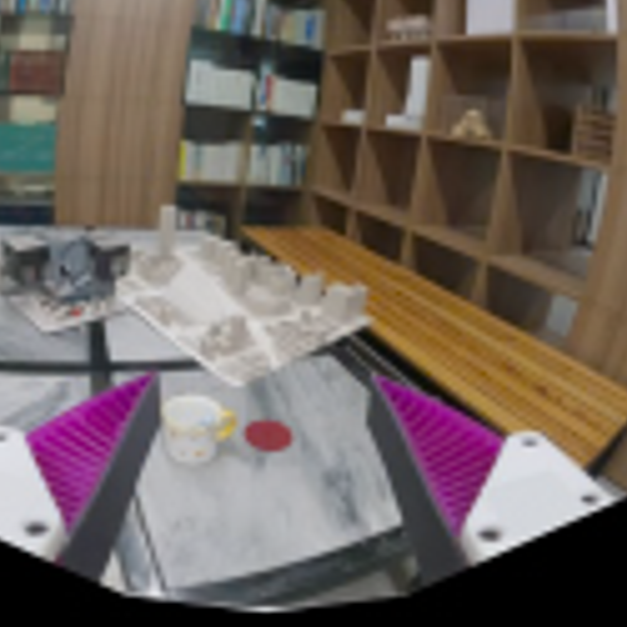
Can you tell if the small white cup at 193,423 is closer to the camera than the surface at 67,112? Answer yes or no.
Yes.
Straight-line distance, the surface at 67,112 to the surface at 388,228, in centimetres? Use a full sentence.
A string stretched from the surface at 67,112 to the surface at 388,228 would measure 217.2 centimetres.
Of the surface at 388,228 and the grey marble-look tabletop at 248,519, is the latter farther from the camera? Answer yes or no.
No.
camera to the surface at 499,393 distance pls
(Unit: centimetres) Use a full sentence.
Along the camera's viewing axis, the surface at 499,393 is 119.6 centimetres out.
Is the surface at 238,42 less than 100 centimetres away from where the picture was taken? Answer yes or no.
No.
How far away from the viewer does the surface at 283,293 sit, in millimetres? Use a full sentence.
The range from the camera to the surface at 283,293 is 1367 millimetres.
